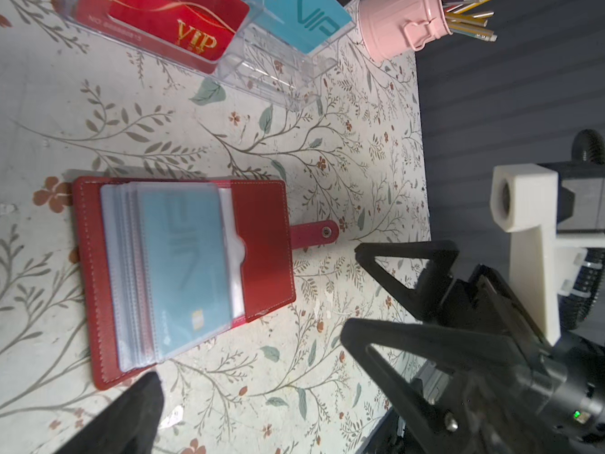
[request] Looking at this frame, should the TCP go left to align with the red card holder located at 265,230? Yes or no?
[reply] Yes
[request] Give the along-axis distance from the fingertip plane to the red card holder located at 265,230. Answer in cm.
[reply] 16.3 cm
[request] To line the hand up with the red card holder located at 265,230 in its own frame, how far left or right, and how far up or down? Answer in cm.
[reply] 3.7 cm left, 4.0 cm down
